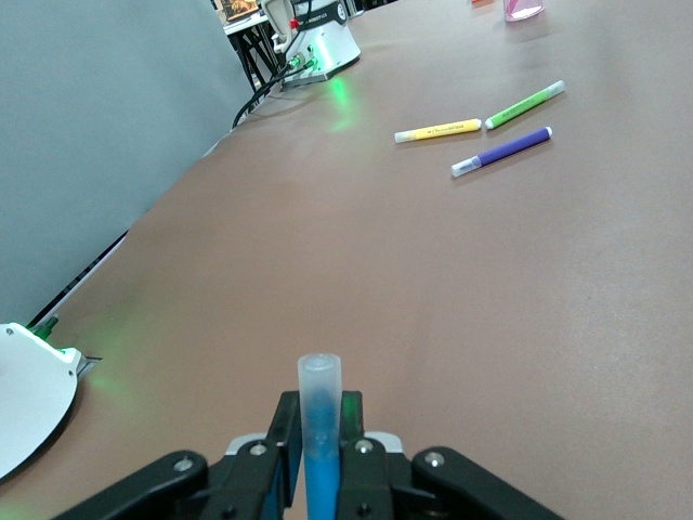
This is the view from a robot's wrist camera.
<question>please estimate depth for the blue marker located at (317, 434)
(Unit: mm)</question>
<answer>The blue marker located at (317, 434) sits about 144 millimetres away.</answer>
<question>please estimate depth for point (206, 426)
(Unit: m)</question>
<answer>Roughly 0.37 metres from the viewpoint.</answer>
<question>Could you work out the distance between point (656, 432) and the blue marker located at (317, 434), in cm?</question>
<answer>Just about 23 centimetres.</answer>
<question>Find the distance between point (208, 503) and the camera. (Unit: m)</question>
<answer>0.09 metres, roughly.</answer>
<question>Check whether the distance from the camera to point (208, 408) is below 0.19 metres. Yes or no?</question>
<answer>no</answer>
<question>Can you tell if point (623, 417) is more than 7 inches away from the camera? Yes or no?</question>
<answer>yes</answer>
